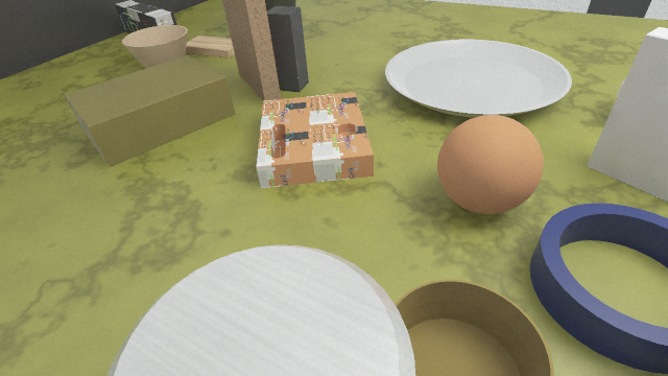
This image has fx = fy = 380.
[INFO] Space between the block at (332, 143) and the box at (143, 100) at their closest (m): 0.039
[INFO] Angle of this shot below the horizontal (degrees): 40
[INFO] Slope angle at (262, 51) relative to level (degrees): 90
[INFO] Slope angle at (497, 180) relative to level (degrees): 70
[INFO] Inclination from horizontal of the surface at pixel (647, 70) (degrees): 90
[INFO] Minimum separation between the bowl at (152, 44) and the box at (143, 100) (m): 0.064
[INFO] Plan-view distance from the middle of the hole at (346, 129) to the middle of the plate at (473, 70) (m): 0.178
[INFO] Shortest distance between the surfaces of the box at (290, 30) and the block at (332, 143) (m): 0.054
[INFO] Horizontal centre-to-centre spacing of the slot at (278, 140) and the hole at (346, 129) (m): 0.059
